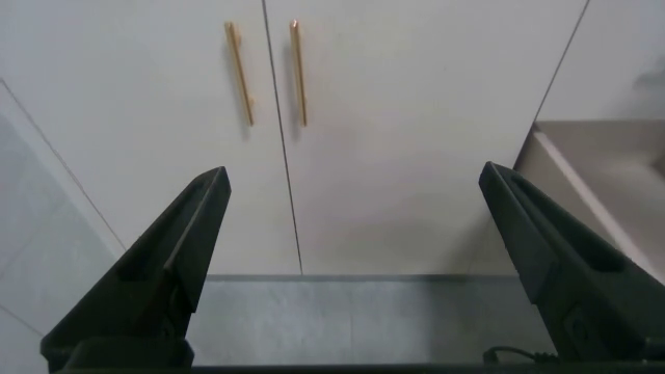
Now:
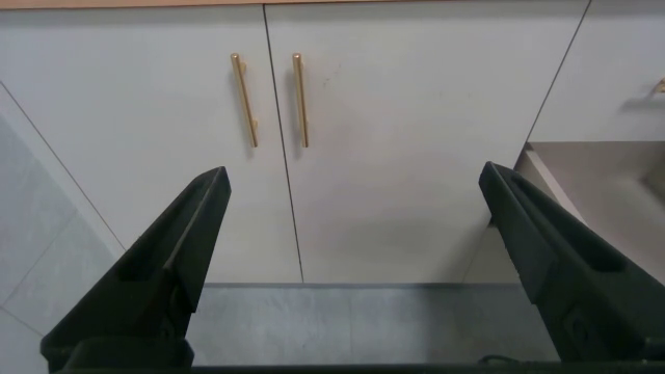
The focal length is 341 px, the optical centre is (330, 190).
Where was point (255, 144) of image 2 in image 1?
[251, 123]
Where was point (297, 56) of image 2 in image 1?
[294, 25]
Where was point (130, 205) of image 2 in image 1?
[122, 190]
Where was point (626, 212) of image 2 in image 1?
[636, 198]
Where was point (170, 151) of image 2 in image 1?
[163, 131]
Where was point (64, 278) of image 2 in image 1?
[54, 267]
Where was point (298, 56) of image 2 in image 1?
[296, 25]
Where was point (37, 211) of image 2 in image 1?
[25, 195]
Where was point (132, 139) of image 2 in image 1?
[123, 119]
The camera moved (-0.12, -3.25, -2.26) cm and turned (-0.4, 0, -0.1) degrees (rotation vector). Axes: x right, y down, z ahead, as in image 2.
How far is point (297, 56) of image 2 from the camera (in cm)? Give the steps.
In image 1: (294, 25)
Lens distortion: small
With the camera's turn undone = (294, 25) rotated by (0.4, 0, 0.1) degrees = (294, 22)
Parallax in y = 22 - 56 = -34 px
Pixels from centre = 22 - 190 = -168 px
Depth = (focal length * move down - pixels from centre * move ahead) / parallax = (341 * (-3.25) - (-168) * (-2.26)) / (-34) = (-1108.25 - 379.68) / (-34) = -1487.93 / (-34) = 43.8 cm
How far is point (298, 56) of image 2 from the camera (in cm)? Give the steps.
In image 1: (296, 25)
Lens distortion: small
With the camera's turn undone = (296, 25) rotated by (0.4, 0, 0.1) degrees = (296, 22)
Parallax in y = 22 - 56 = -34 px
Pixels from centre = 22 - 190 = -168 px
Depth = (focal length * move down - pixels from centre * move ahead) / parallax = (341 * (-3.25) - (-168) * (-2.26)) / (-34) = (-1108.25 - 379.68) / (-34) = -1487.93 / (-34) = 43.8 cm
